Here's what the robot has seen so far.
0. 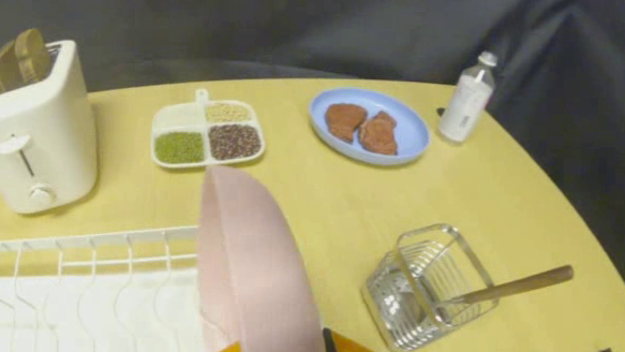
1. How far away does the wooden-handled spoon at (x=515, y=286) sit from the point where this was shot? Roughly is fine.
about 231 mm
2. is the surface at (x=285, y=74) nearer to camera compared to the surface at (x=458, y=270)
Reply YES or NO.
NO
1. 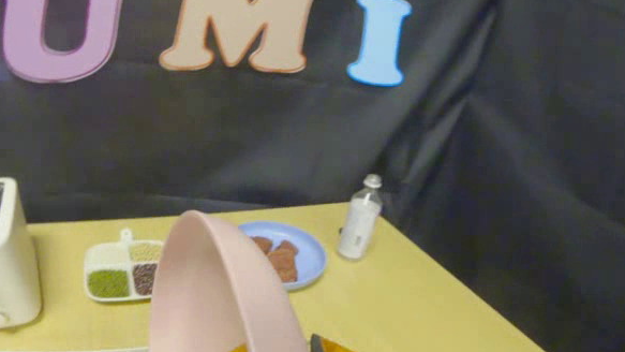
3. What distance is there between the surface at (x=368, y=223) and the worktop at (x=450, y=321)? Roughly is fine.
about 274 mm
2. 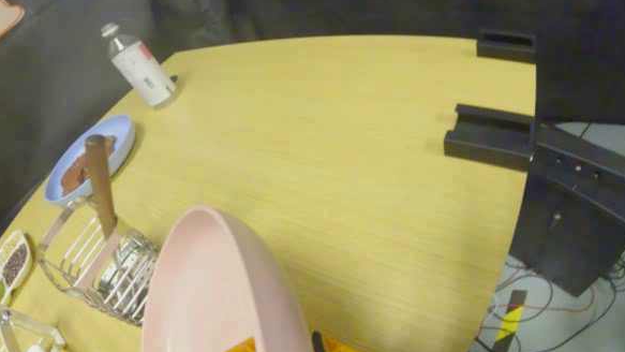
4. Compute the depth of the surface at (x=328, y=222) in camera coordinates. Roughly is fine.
about 296 mm
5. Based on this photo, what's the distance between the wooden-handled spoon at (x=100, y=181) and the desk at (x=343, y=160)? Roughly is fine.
about 226 mm
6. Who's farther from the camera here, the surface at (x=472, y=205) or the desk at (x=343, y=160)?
the desk at (x=343, y=160)
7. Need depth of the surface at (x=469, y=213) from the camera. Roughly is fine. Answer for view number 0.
about 490 mm
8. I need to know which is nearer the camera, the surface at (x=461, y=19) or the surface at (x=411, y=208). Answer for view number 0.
the surface at (x=411, y=208)
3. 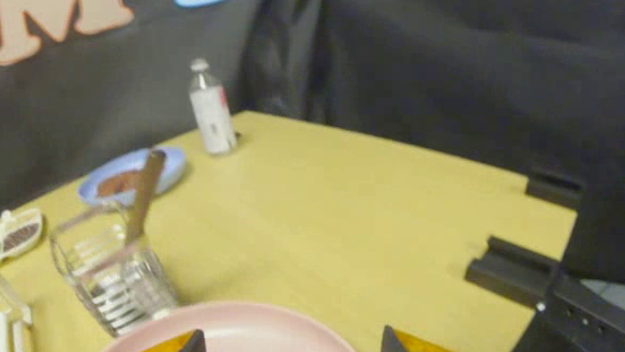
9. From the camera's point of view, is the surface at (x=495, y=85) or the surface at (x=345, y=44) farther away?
the surface at (x=345, y=44)
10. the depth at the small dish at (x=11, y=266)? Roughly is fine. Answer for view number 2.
about 384 mm
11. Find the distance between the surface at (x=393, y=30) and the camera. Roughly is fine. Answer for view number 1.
about 916 mm
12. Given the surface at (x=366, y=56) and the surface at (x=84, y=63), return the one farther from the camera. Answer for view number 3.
the surface at (x=366, y=56)
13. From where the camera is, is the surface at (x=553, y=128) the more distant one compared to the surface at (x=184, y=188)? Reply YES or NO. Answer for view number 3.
YES
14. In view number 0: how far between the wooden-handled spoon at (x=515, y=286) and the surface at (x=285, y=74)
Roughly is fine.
about 739 mm
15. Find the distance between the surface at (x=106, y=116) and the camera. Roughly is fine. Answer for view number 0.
about 515 mm
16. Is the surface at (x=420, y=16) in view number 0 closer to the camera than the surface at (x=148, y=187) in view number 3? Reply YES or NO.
NO
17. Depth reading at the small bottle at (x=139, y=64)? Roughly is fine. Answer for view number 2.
about 511 mm
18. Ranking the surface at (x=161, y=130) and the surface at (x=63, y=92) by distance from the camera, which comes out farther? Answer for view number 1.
the surface at (x=161, y=130)
